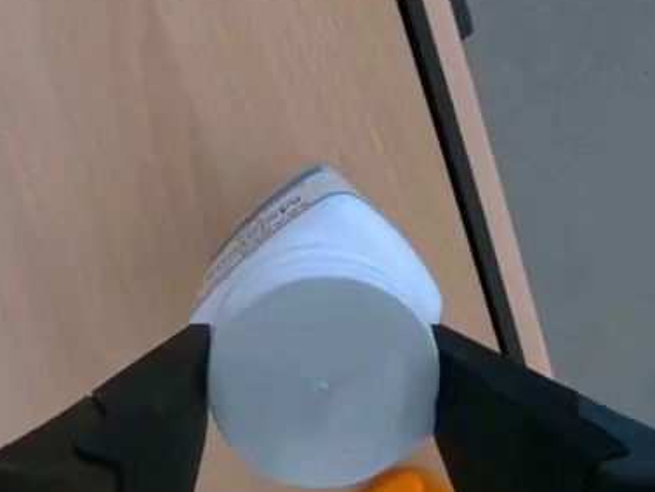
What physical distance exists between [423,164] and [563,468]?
0.132 m

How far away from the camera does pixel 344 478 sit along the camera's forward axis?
96 mm

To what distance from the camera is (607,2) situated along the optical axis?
116.9 centimetres

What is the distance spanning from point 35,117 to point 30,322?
0.198 ft

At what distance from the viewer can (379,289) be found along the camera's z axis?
0.091 meters

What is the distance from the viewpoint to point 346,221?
112 millimetres

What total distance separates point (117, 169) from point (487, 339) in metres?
0.135

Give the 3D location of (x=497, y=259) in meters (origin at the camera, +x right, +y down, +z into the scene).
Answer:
(0.060, 0.005, 0.207)

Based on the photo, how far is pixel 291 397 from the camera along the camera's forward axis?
0.092 meters

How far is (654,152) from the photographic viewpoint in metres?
1.240

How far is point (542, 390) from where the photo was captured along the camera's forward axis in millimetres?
81

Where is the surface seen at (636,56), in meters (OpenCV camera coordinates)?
(0.621, -0.383, 1.205)

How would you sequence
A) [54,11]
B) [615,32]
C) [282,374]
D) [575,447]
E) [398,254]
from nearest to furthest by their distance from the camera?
[575,447]
[282,374]
[398,254]
[54,11]
[615,32]

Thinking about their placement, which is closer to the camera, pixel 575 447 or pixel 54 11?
pixel 575 447

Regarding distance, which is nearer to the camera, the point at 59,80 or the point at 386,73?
the point at 59,80

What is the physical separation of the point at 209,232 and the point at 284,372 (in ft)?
0.291

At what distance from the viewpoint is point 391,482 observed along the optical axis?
0.622ft

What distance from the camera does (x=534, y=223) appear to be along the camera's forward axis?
3.854ft

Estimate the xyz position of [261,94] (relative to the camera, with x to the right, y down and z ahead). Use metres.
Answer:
(-0.021, -0.046, 0.172)

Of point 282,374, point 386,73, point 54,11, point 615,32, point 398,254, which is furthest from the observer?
point 615,32

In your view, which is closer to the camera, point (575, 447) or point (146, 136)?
point (575, 447)

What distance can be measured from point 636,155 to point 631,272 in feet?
0.797

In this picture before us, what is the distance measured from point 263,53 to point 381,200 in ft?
0.195
